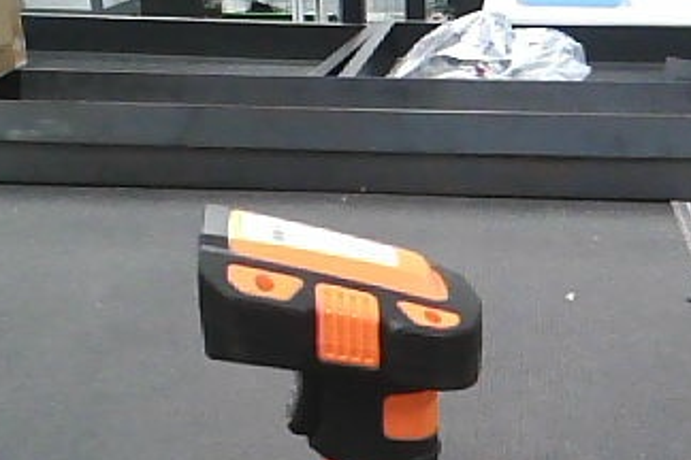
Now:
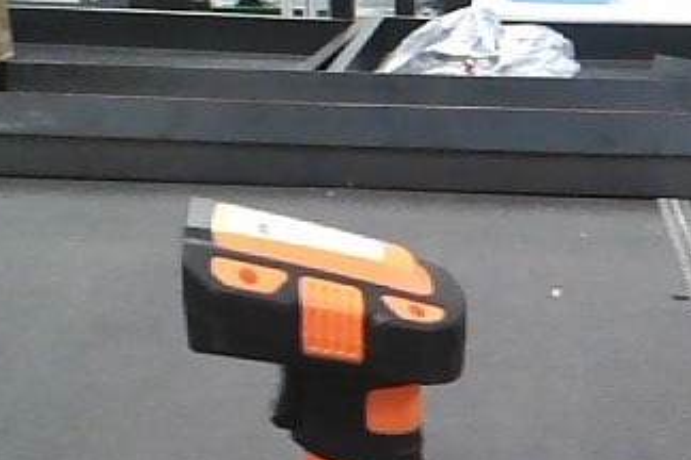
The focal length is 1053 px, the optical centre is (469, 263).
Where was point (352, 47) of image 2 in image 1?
[364, 52]
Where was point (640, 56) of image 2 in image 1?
[653, 58]
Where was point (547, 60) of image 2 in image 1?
[558, 64]
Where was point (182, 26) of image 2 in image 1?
[194, 33]
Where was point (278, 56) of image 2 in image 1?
[290, 62]
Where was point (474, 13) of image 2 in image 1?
[485, 17]
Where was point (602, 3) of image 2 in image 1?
[613, 5]
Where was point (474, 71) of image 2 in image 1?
[485, 75]
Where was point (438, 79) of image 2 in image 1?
[449, 84]
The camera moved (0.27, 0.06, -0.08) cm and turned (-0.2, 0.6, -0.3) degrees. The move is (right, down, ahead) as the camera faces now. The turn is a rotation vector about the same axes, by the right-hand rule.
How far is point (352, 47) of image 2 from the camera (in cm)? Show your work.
Same point in image 1: (364, 52)
Lens distortion: small
With the camera's turn undone = (364, 52) rotated by (0.2, -0.6, 0.3) degrees = (354, 47)
Shift in x = 354 - 352 = 2 px, too small to triangulate
Depth by eye ≈ 172.0 cm
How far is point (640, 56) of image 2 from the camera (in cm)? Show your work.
Same point in image 1: (653, 58)
Lens distortion: small
With the camera's turn undone = (653, 58) rotated by (0.2, -0.6, 0.3) degrees = (643, 55)
Shift in x = 643 - 640 = 3 px, too small to triangulate
Depth by eye ≈ 198.1 cm
